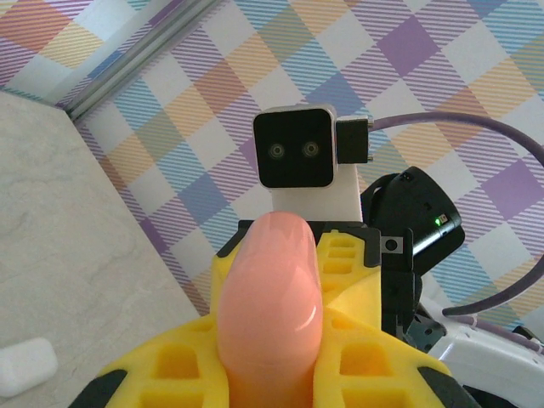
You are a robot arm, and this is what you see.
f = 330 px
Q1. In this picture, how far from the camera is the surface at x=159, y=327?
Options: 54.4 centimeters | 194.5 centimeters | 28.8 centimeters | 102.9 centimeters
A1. 54.4 centimeters

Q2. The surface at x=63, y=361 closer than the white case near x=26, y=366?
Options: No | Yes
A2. No

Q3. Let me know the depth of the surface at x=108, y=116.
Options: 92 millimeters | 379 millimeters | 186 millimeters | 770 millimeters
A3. 770 millimeters

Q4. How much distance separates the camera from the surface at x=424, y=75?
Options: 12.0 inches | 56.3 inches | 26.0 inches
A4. 26.0 inches

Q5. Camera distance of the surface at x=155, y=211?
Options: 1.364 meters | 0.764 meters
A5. 0.764 meters

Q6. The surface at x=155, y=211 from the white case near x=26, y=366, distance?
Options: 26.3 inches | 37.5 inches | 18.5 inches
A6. 18.5 inches

